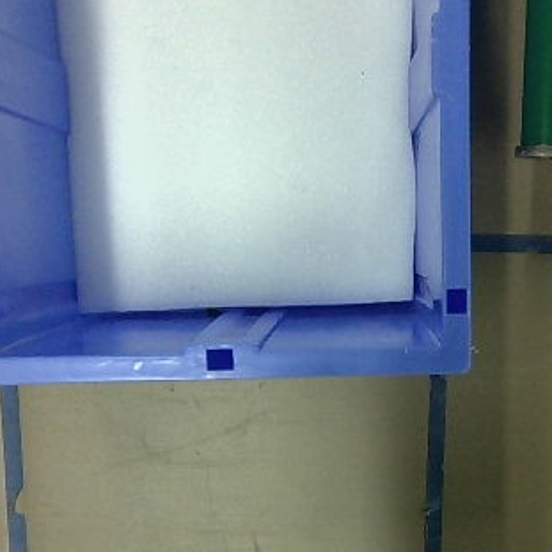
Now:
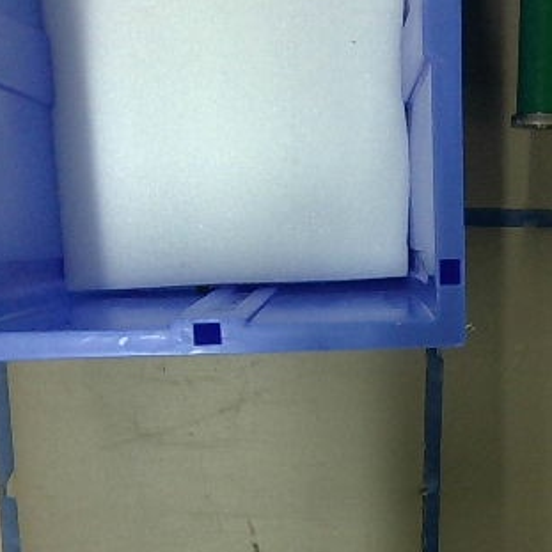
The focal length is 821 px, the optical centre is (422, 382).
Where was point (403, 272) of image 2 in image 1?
[409, 297]
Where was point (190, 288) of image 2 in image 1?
[200, 311]
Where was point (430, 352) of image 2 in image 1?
[434, 377]
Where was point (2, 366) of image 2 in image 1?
[15, 386]
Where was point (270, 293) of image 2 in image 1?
[279, 317]
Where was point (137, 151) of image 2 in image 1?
[150, 178]
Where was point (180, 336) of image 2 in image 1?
[193, 361]
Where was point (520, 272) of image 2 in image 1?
[523, 297]
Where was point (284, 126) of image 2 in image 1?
[294, 155]
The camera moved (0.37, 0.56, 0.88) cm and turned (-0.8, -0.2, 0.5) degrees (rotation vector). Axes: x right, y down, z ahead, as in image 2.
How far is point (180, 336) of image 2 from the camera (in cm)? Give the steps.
Same point in image 1: (193, 361)
Lens distortion: small
Corrected for the turn = (193, 361) rotated by (0.8, 0.2, -0.5) degrees = (196, 352)
Shift in x = 196 - 180 = 16 px
Pixels from centre = 196 - 422 = -226 px
Depth = (focal length × move right - pixels from centre × move ahead) / shift = (821 × 0.37 - (-226) × 0.88) / 16 = (303.77 - (-198.88)) / 16 = 502.65 / 16 = 31.4 cm
